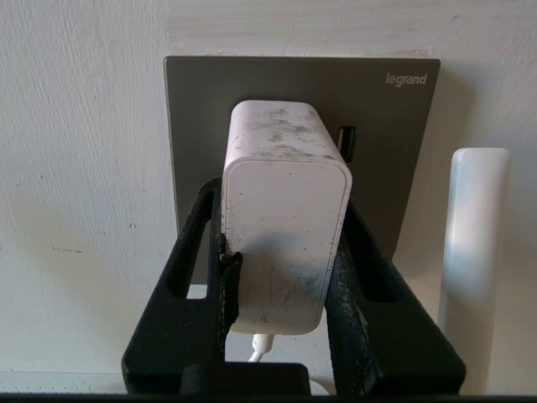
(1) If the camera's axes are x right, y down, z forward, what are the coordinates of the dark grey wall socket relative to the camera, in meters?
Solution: (0.044, -0.038, 0.123)
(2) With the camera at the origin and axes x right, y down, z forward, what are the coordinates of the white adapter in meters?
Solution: (0.011, -0.008, 0.086)
